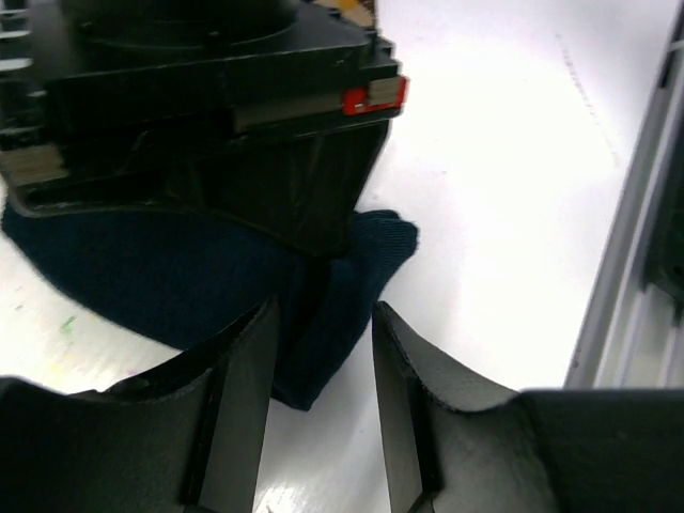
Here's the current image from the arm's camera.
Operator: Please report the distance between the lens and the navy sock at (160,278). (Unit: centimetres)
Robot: ~17.0 cm
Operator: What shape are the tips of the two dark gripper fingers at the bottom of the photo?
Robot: Pointed, like wedges
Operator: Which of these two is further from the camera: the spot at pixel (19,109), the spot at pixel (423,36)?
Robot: the spot at pixel (423,36)
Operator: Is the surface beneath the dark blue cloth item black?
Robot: No, it's white
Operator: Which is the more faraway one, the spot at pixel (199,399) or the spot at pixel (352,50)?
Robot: the spot at pixel (352,50)
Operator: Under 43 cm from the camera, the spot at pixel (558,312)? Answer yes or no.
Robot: yes
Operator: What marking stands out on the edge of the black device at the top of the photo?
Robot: It has a small bright red patch near its right corner.
